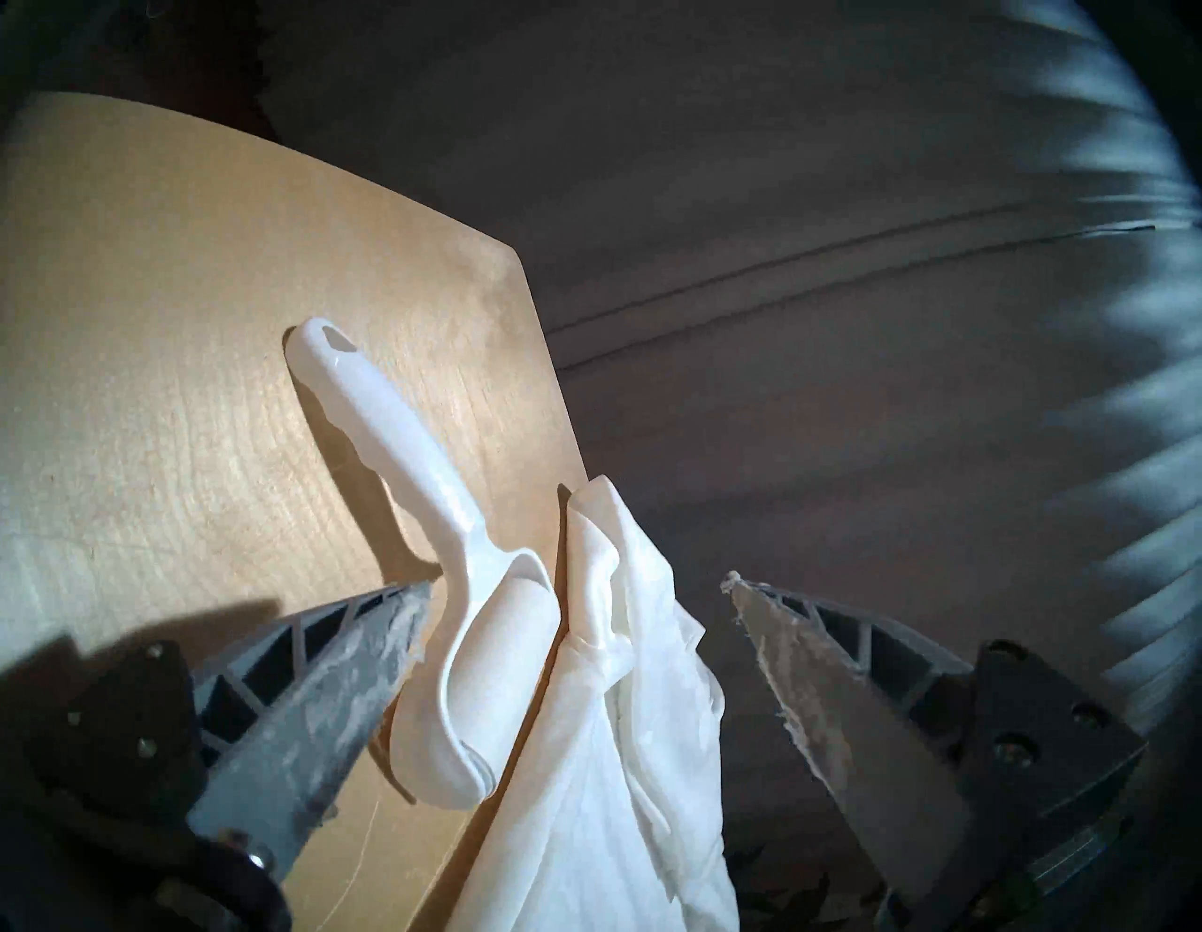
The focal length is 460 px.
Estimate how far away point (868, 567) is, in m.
1.045
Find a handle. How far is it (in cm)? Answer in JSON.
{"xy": [360, 402], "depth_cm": 16.0}
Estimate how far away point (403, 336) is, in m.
0.242
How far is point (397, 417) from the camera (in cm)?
16.7
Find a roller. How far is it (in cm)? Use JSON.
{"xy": [465, 700], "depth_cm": 16.7}
